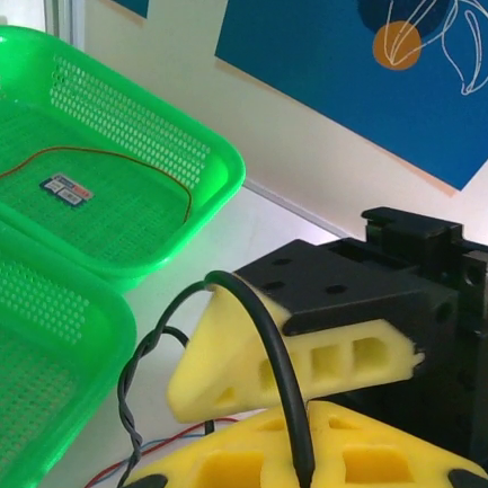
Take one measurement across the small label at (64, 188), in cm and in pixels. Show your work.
Physical size ≈ 5.4 cm
Opposite edges: (49, 179), (86, 201)
Apparent size = sqrt((86 - 49)^2 + (201 - 179)^2) = 43 px
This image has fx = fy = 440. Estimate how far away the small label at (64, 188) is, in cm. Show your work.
Distance from the camera = focal length * physical size / apparent size = 440 * 5.4 / 43 = 55.3 cm
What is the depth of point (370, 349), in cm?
11.8
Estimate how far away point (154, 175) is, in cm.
61.2
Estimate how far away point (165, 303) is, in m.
0.510
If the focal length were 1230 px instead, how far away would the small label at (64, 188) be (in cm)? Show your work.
Distance from the camera = focal length * physical size / apparent size = 1230 * 5.4 / 43 = 154.5 cm
